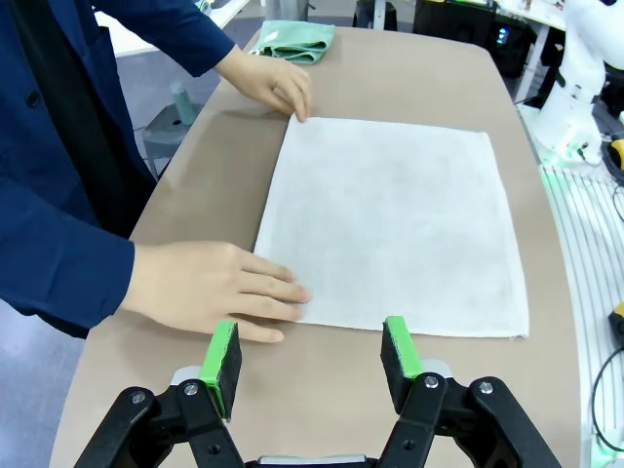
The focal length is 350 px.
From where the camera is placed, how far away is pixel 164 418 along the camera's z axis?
0.09 metres

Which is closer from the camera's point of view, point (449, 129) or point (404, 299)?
point (404, 299)

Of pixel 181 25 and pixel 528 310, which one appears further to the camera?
pixel 181 25

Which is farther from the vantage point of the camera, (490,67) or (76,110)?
(490,67)

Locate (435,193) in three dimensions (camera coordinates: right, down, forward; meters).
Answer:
(0.173, -0.065, 0.467)

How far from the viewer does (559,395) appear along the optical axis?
30.2cm

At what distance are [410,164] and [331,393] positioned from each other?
0.34m

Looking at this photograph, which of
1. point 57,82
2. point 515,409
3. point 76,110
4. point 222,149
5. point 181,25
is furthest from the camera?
point 222,149

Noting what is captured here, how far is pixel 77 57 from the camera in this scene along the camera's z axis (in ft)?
1.03

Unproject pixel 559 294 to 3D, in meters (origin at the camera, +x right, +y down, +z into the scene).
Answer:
(0.319, 0.069, 0.372)

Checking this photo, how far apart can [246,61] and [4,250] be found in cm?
42.0

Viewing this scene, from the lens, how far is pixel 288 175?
49.5 cm

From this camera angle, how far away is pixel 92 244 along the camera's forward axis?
259 mm

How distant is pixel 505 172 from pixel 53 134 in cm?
62.4

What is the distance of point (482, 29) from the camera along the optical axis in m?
1.48

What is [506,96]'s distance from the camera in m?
0.62

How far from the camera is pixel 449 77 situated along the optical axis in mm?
648

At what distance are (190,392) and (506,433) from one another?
9.0cm

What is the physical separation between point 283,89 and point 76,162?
0.32 m

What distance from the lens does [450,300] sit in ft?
1.24

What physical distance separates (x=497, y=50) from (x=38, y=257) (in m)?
2.24

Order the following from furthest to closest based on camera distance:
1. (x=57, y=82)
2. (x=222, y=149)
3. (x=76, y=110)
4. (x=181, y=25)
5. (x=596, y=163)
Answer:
(x=596, y=163), (x=222, y=149), (x=181, y=25), (x=76, y=110), (x=57, y=82)

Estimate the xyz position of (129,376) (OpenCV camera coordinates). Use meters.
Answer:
(-0.202, 0.151, 0.339)
